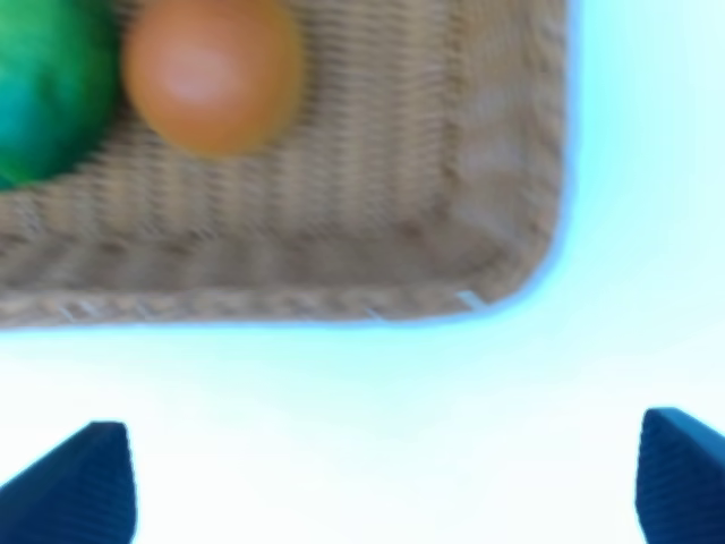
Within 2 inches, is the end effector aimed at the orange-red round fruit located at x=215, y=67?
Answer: no
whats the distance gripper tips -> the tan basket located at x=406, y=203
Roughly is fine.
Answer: about 8 inches
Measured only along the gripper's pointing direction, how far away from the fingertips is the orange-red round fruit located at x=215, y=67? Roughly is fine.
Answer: about 6 inches
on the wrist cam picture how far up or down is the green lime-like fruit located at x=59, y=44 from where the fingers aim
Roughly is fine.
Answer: 2 inches up
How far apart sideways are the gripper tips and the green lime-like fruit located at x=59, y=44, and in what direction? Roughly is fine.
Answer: 4 inches to the left
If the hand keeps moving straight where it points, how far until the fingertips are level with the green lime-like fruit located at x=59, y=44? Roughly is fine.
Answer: about 6 inches
